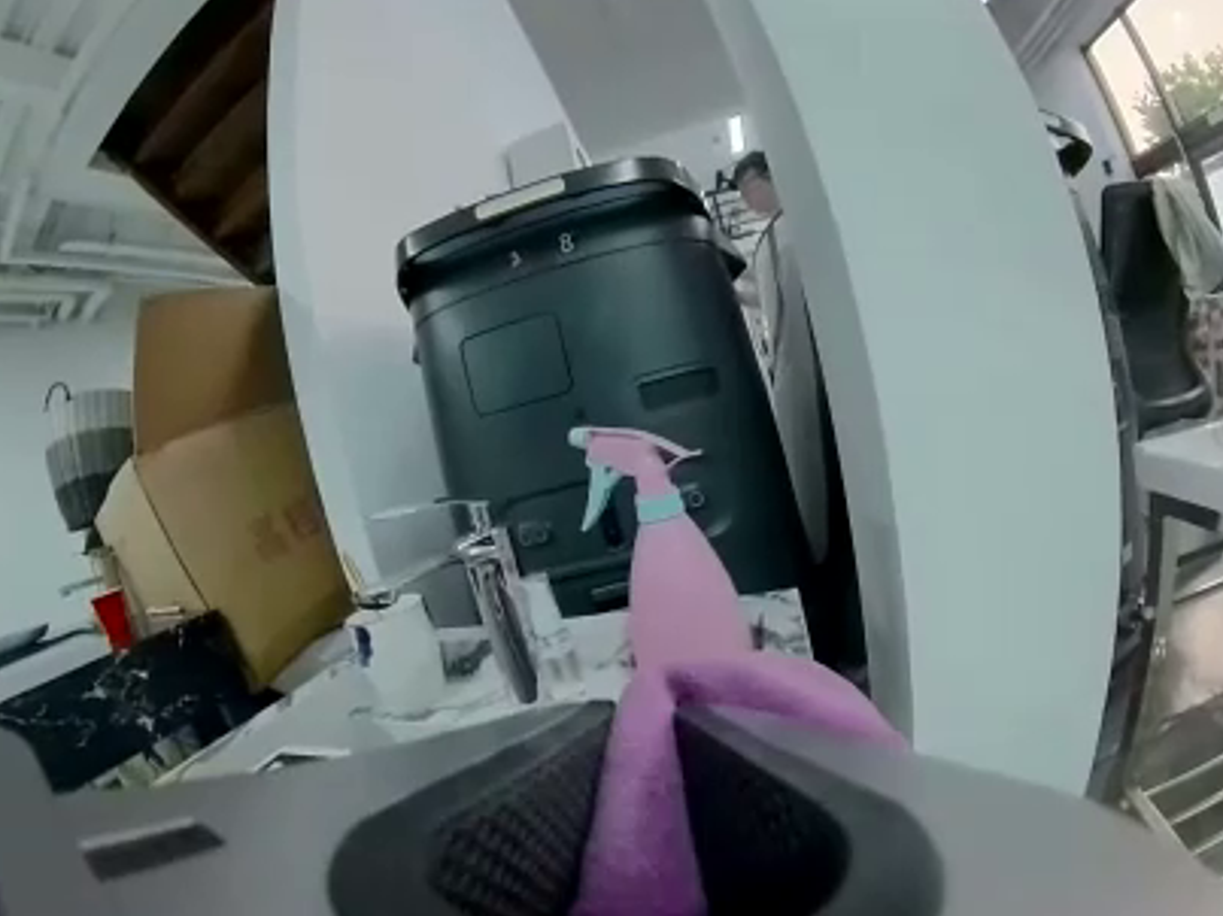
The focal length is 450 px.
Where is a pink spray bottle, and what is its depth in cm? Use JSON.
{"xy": [684, 608], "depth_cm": 27.4}
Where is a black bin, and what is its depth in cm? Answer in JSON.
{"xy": [578, 298], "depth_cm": 62.3}
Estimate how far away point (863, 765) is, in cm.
7.0
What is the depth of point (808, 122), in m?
0.28
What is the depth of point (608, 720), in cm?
10.3
